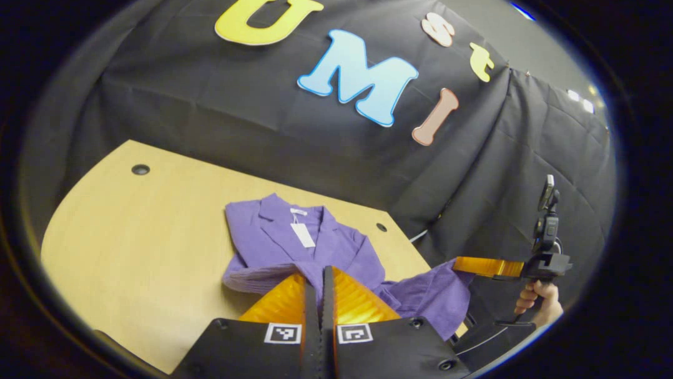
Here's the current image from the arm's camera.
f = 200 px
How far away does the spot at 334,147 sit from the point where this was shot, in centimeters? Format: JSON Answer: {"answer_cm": 77.0}
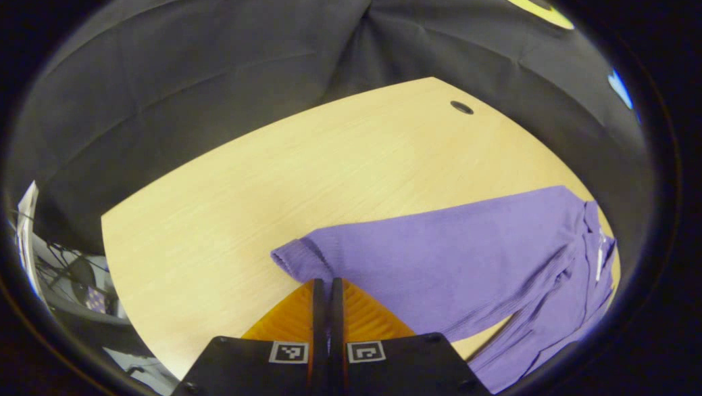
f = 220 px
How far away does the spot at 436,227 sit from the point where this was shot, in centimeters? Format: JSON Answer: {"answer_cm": 20.3}
